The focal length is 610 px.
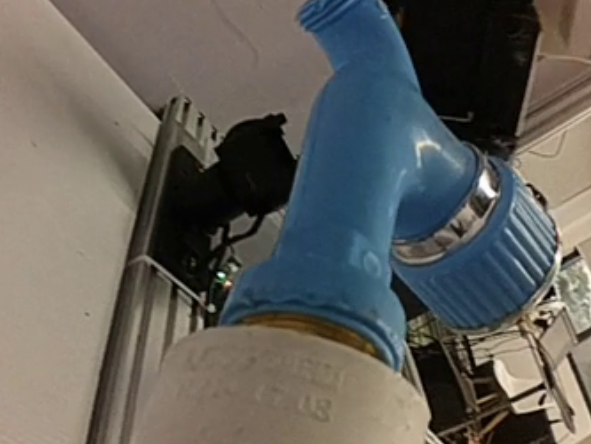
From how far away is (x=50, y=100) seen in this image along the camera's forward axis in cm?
55.2

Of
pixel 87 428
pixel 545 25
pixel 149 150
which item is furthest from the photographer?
pixel 149 150

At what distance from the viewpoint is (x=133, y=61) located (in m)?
0.72

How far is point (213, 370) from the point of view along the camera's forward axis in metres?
0.07

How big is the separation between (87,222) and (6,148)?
101 millimetres

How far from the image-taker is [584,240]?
499.5 centimetres

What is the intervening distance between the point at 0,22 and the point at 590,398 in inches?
196.96

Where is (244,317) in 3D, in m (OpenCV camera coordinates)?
(-0.007, 0.013, 0.080)

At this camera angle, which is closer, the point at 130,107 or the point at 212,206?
the point at 212,206

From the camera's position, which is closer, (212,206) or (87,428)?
(87,428)

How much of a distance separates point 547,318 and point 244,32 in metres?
2.46

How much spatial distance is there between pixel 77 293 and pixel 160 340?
9.0 cm

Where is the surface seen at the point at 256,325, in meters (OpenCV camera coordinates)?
(-0.005, 0.013, 0.072)

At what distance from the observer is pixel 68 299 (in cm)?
45.0

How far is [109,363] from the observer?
1.482 feet

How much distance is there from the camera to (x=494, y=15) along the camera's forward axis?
197 millimetres

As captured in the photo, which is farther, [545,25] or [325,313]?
[545,25]

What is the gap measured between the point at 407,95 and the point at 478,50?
10.8cm

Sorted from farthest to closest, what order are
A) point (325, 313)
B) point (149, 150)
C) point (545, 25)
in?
point (149, 150) → point (545, 25) → point (325, 313)

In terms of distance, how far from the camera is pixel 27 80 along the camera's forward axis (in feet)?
1.74

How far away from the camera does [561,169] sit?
4.54 metres

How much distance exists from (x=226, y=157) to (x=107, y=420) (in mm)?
282

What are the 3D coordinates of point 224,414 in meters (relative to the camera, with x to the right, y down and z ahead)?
(-0.008, 0.021, 0.064)
